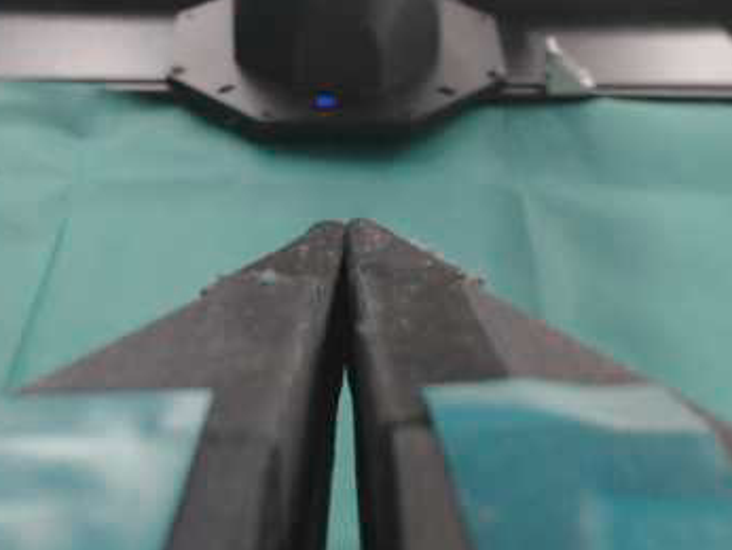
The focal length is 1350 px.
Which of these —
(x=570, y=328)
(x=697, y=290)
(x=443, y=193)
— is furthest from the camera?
(x=443, y=193)

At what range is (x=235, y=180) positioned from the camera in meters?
0.724

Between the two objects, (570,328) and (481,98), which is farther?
(481,98)

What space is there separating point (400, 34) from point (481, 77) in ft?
0.188

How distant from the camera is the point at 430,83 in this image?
2.555ft

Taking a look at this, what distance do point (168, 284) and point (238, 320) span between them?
56.0 centimetres

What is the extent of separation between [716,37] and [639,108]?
0.138 m

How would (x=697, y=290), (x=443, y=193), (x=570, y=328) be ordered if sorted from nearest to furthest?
1. (x=697, y=290)
2. (x=570, y=328)
3. (x=443, y=193)

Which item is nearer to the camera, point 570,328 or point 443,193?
point 570,328

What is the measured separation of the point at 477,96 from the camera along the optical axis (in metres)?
0.778

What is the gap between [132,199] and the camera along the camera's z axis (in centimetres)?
70.6

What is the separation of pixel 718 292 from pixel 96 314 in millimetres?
515

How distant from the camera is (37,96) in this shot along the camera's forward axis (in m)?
0.782

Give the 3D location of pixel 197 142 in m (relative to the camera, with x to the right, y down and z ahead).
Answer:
(-0.095, -0.075, 0.755)

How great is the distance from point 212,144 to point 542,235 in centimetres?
19.5

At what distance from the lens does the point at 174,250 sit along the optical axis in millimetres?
668

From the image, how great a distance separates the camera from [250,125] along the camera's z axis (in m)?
0.748

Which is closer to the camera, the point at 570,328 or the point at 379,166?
the point at 570,328

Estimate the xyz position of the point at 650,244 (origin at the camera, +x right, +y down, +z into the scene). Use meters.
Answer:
(0.143, -0.016, 0.680)

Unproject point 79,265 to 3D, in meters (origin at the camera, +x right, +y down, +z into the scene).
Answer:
(-0.140, -0.005, 0.653)

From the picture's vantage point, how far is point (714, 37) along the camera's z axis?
889mm

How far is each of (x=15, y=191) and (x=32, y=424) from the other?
663 mm

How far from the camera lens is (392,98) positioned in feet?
2.503
